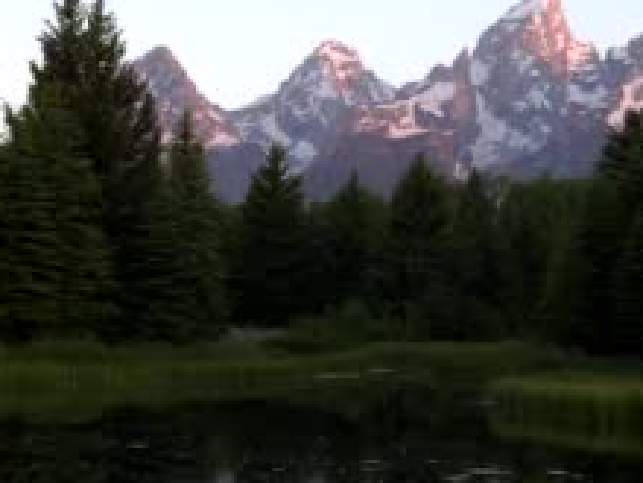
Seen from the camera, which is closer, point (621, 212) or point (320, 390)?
point (320, 390)

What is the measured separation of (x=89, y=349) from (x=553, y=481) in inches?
987

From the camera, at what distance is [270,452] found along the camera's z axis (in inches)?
1262

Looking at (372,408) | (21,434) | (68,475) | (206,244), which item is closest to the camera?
(68,475)

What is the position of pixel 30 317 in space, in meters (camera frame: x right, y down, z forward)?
(-8.91, 2.34, 50.62)

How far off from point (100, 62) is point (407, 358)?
58.1 feet

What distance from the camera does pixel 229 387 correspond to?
52585mm

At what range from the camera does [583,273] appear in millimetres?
62376

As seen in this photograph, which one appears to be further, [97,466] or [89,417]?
[89,417]

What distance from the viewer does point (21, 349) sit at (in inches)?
1905

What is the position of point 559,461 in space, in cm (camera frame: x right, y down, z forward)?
(445, 410, 3012)

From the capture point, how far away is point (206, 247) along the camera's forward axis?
6357 cm

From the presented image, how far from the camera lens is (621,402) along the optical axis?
35406 millimetres

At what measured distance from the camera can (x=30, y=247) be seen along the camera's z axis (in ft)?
168

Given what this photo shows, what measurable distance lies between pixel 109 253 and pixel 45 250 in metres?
5.02

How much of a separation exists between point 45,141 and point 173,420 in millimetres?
16884

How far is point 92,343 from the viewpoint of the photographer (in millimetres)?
50344

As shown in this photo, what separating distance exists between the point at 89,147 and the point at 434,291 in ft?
81.5

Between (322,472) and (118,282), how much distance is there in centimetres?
3027

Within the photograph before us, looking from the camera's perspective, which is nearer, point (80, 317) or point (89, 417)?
point (89, 417)

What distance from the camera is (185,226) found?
61.3 m

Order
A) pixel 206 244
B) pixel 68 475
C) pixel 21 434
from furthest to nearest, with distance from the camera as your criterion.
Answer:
pixel 206 244, pixel 21 434, pixel 68 475

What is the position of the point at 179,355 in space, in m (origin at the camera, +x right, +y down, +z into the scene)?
(-4.79, 3.87, 55.49)
